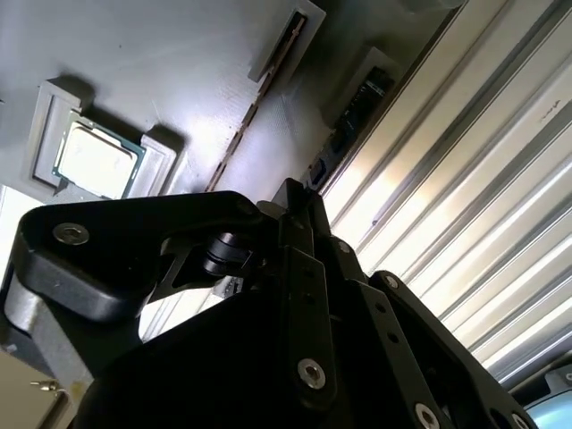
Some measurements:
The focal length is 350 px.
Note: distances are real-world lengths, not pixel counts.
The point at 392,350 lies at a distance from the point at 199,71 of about 0.140 metres.
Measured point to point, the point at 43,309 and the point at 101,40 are 0.132 metres apart.
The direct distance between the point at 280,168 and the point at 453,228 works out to 0.107 metres.
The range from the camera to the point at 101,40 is 0.154 metres.
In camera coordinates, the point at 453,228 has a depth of 0.203 metres.
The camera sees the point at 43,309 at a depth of 0.068 metres.
